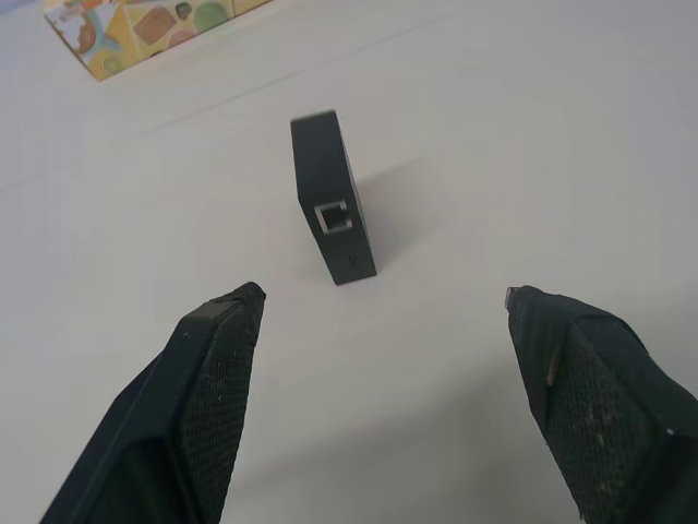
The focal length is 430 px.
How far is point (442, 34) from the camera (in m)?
0.27
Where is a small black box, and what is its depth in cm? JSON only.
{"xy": [328, 197], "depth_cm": 13.9}
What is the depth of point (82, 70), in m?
0.38
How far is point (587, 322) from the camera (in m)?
0.07
